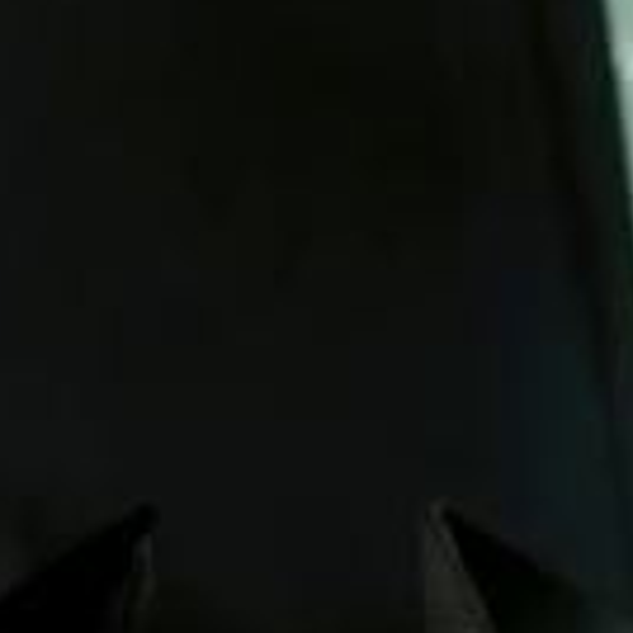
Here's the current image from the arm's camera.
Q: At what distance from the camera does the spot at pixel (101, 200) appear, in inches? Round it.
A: 12 in
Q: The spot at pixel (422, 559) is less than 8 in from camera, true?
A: No
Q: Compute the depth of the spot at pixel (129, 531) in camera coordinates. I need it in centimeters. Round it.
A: 18 cm
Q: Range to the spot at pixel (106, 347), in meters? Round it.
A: 0.30 m
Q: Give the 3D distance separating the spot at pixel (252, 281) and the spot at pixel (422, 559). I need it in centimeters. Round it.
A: 8 cm
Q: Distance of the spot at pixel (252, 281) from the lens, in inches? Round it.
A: 11 in
